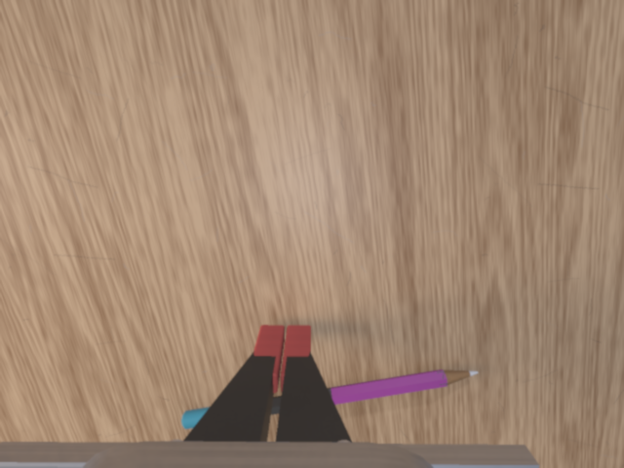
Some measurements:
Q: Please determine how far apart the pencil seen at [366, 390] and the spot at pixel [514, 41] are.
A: 14.3 cm
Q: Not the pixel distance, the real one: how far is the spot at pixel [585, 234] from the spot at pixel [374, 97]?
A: 9.9 cm
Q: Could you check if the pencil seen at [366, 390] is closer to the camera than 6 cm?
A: nope
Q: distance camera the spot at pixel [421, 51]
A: 11.9 cm
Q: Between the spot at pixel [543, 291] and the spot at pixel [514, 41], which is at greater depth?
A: the spot at pixel [543, 291]
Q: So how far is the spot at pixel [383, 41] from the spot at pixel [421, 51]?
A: 1.4 cm
